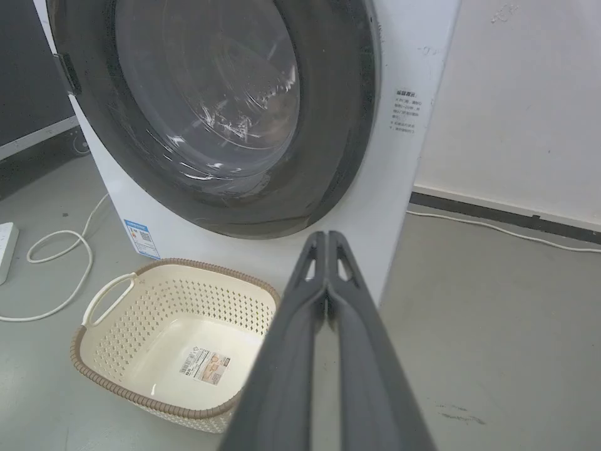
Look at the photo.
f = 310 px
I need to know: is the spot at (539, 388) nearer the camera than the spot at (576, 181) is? yes
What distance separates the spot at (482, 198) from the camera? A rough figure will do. 893 mm
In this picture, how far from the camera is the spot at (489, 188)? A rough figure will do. 872 mm
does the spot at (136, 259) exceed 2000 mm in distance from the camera no
